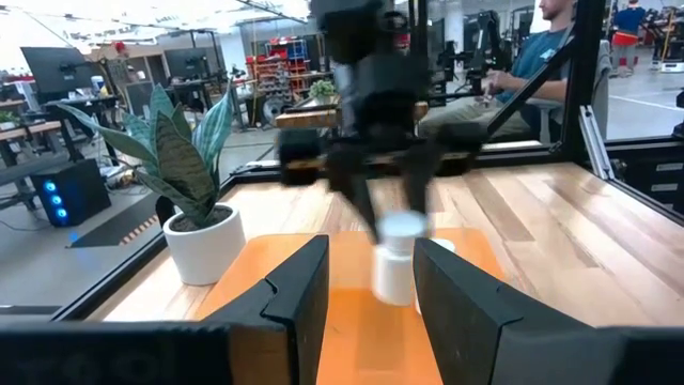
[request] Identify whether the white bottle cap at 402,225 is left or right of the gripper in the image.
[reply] right
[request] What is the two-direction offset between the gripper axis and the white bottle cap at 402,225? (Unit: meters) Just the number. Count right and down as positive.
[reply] (0.035, 0.061)
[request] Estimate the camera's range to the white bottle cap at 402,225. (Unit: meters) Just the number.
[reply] 0.275
